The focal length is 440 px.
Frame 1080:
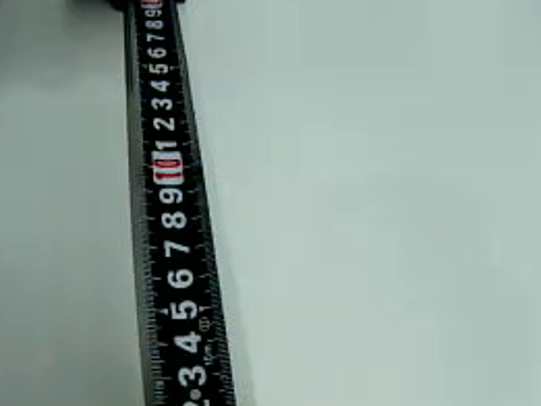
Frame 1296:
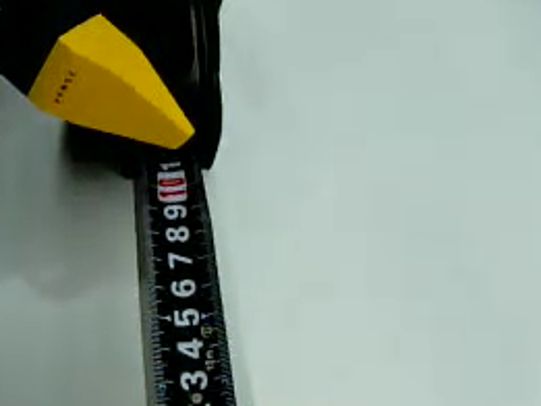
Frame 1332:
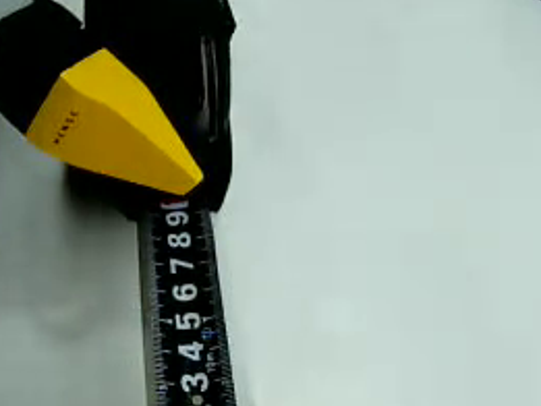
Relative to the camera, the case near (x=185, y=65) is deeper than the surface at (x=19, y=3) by 3.2 centimetres.
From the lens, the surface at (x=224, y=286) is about 15.7 centimetres away.
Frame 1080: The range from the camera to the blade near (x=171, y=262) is 12.5 centimetres.
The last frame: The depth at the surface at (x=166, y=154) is 12.4 centimetres.
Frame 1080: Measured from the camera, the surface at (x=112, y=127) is 16.6 centimetres away.
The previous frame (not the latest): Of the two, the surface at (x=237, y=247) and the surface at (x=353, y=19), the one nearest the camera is the surface at (x=237, y=247).
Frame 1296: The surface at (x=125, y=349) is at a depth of 13.6 centimetres.
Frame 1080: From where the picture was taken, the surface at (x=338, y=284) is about 14.5 centimetres away.
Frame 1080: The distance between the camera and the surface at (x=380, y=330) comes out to 13.9 centimetres.
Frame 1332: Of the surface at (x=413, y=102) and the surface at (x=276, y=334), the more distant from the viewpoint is the surface at (x=413, y=102).
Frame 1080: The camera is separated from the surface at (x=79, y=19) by 19.5 centimetres.
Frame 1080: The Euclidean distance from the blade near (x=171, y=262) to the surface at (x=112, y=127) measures 7.2 centimetres.
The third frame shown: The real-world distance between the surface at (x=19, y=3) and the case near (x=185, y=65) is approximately 5.5 centimetres.
